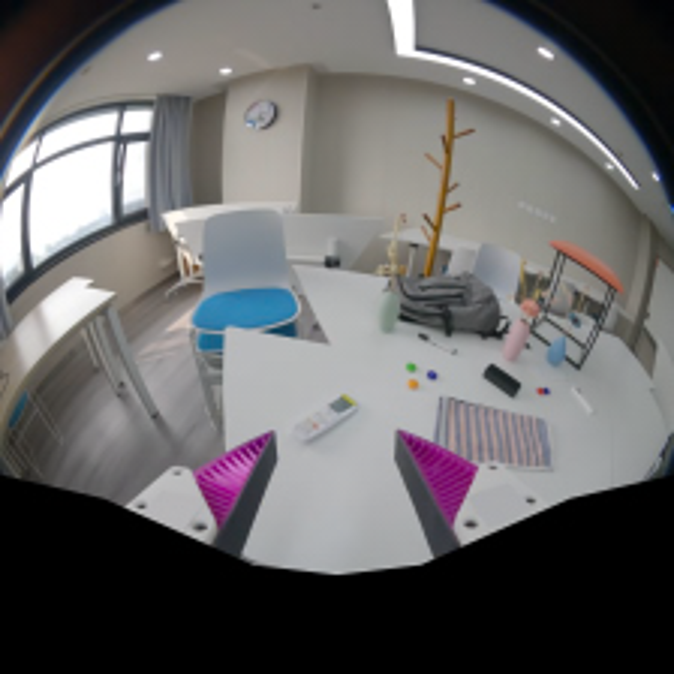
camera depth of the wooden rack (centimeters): 111
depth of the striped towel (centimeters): 52
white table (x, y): [332, 377]
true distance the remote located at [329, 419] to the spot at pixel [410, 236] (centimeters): 224
